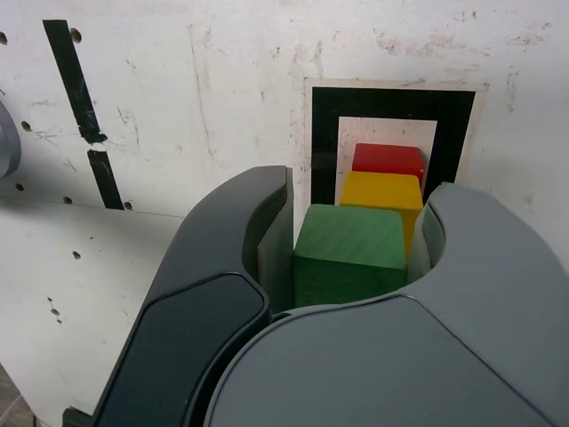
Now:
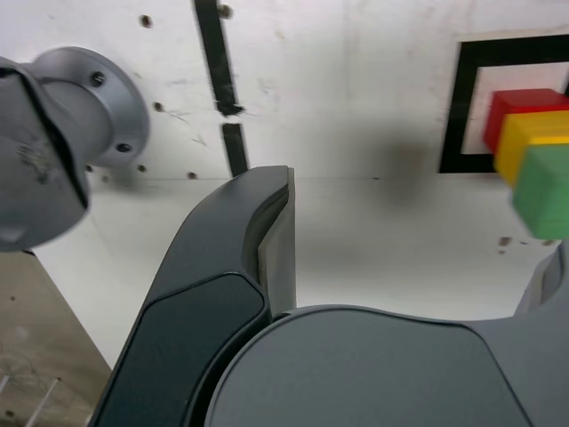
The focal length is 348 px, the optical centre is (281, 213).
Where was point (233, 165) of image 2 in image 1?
[103, 193]
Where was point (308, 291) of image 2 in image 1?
hidden
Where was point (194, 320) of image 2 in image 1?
on the gripper
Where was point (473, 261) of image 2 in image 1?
hidden
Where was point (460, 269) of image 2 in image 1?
hidden
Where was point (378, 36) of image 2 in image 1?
[227, 74]
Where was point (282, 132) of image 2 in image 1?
[147, 165]
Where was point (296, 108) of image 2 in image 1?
[157, 141]
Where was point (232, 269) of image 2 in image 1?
on the gripper
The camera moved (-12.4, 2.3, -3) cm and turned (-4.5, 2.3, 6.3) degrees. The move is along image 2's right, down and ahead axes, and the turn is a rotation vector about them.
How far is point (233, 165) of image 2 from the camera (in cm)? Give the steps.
Match in image 1: (103, 193)
Lens distortion: small
Without the rotation = (103, 193) rotated by (4.5, -2.3, -6.3) degrees = (81, 186)
Disparity in x = 81 − 233 = -152 px
Pixels from centre = 81 − 281 = -200 px
Depth = (focal length × move right − pixels from centre × move ahead) ÷ disparity = (348 × (-12.4) − (-200) × (-3)) ÷ (-152) = (-4315.2 − 600) ÷ (-152) = -4915.2 ÷ (-152) = 32.3 cm
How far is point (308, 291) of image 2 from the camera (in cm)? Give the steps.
Match in image 1: hidden, so can't triangulate
Depth ≈ 40.7 cm
